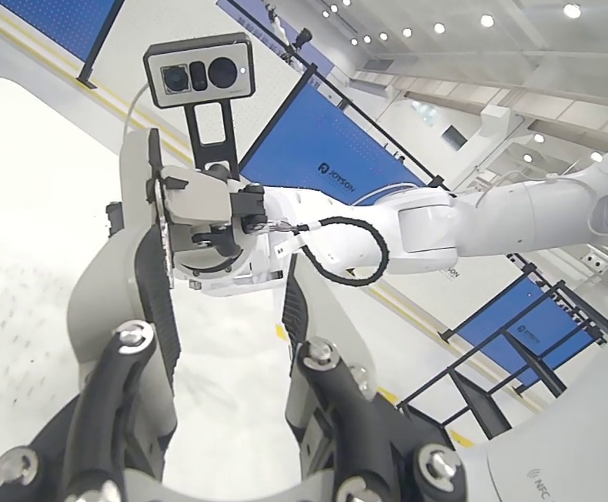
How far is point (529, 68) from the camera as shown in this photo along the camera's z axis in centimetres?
542.9

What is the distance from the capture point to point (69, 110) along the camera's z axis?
2.148m

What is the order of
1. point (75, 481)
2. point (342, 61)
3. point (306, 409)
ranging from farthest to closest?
point (342, 61) → point (306, 409) → point (75, 481)

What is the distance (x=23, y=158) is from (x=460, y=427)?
3.334 metres

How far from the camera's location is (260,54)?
9.312ft

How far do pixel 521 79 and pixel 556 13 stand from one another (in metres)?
1.171

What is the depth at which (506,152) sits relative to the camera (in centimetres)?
600.5

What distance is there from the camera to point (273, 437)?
1.325 feet

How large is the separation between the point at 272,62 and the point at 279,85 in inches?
7.00

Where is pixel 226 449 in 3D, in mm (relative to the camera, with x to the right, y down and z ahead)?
(-74, 194, 342)

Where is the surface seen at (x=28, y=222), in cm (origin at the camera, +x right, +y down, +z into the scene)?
(-29.2, -3.2, 34.8)

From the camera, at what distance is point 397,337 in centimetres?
365.3

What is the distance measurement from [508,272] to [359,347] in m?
4.876

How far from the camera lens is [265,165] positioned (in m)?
3.232

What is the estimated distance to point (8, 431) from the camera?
0.669ft

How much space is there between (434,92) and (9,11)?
19.287 ft

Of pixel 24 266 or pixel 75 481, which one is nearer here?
pixel 75 481

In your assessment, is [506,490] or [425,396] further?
[425,396]

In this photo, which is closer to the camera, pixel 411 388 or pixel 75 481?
pixel 75 481

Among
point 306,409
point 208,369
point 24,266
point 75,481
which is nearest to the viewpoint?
point 75,481

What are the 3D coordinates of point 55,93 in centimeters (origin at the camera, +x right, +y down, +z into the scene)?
(-162.1, -104.9, 218.1)

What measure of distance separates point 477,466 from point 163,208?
432mm

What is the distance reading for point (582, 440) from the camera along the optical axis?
0.346 m
